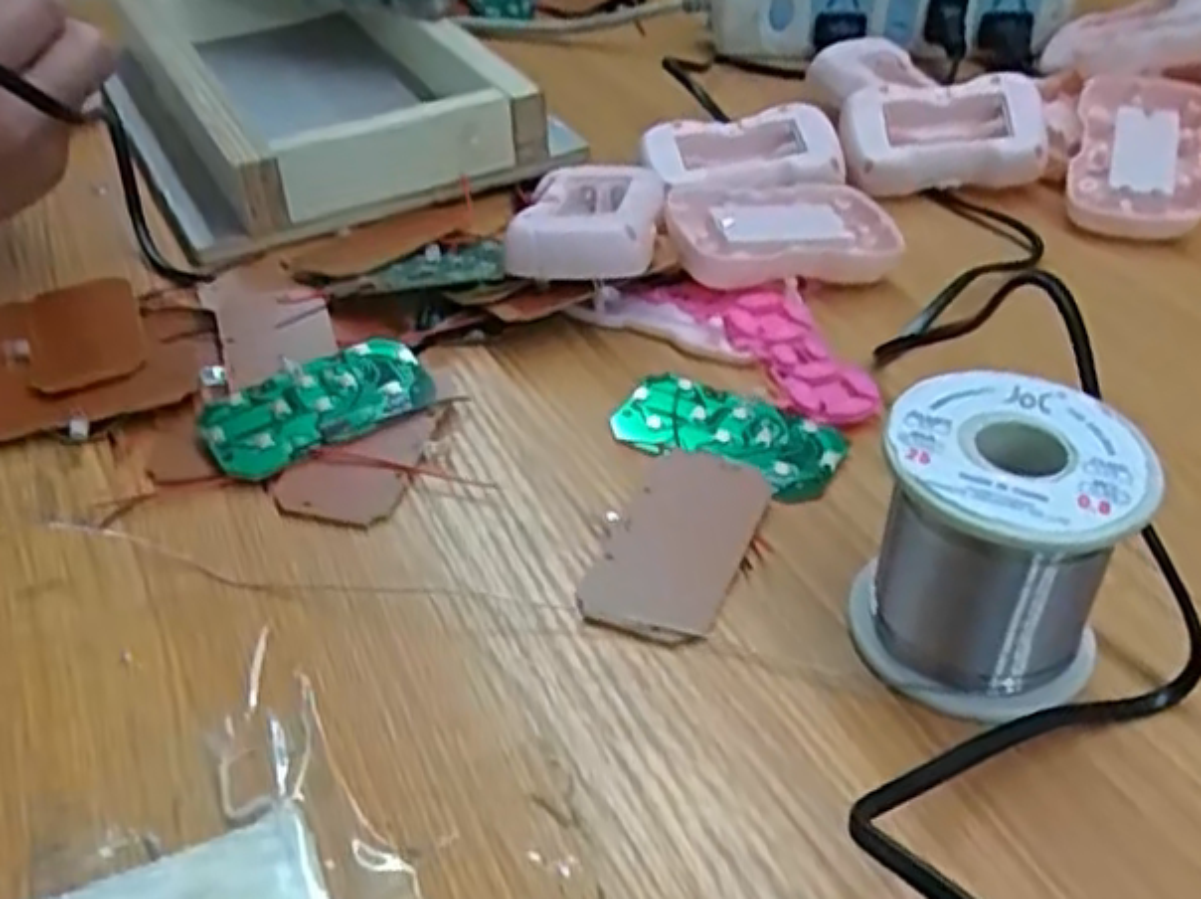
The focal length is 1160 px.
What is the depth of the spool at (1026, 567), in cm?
29.1
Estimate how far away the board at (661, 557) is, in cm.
33.5
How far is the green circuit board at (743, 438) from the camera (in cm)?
37.4
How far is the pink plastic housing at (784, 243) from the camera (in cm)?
44.9
